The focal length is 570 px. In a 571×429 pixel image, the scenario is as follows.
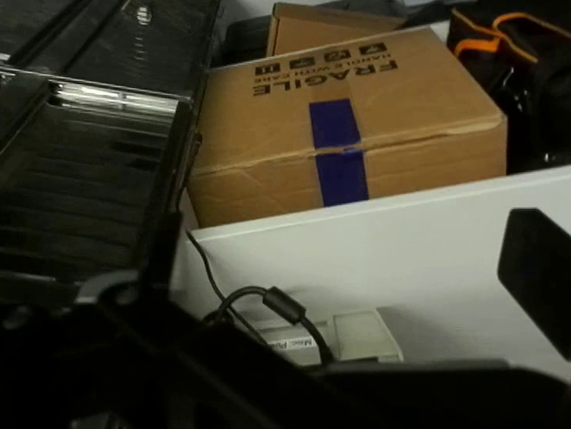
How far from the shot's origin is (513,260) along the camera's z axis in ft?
0.522

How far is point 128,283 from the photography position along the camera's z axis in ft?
0.383

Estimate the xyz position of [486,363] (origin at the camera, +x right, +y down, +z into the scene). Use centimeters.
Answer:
(3.6, 2.7, 10.6)

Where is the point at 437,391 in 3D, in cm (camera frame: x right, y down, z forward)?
(2.4, 2.8, 9.1)

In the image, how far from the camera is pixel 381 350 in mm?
465

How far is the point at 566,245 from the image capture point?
5.43 inches

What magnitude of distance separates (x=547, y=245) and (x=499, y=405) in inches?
2.57

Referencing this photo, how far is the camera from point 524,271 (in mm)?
153

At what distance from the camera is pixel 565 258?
13.4 cm

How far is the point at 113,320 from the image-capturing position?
0.107 metres

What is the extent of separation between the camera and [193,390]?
0.089 metres

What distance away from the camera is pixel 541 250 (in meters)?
0.144

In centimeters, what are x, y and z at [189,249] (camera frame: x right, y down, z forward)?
(-8.3, 3.1, 49.6)
